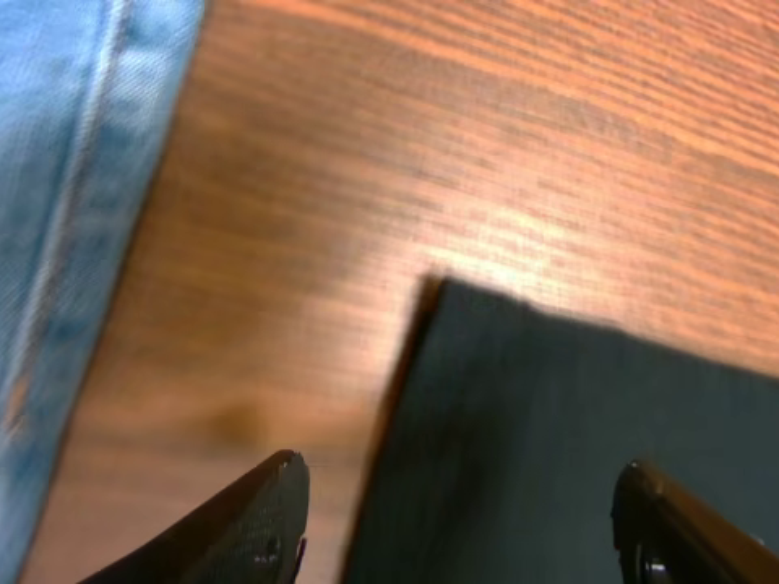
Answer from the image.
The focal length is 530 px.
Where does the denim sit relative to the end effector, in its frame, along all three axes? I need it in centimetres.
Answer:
left 7.8 centimeters, up 6.7 centimeters, forward 4.2 centimeters
